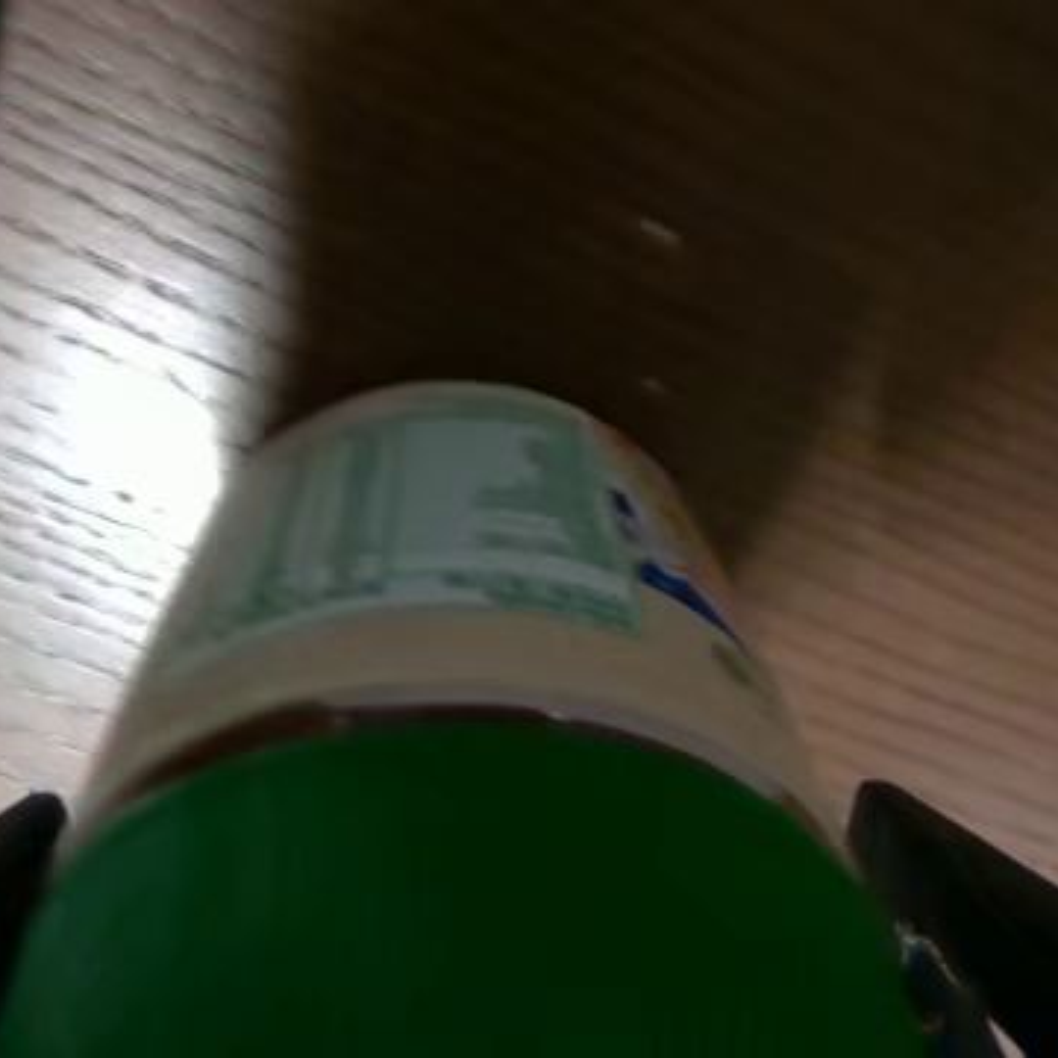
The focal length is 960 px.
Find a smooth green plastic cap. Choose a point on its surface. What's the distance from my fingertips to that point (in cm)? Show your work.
Where the fingertips would meet: at (441, 875), depth: about 9.5 cm
Smooth green plastic cap: at (436, 886), depth: about 5.3 cm
Ahead = object depth - fingertip depth = 5.3 - 9.5 = -4.2 cm
Right of the fingertips: about 0.0 cm
Down from the fingertips: about -1.5 cm
Total distance = sqrt(ahead^2 + right^2 + down^2) = sqrt((-4.2)^2 + 0.0^2 + (-1.5)^2) = 4.5 cm
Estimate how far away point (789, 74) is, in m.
0.098
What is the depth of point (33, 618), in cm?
13.1
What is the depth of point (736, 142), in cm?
10.1
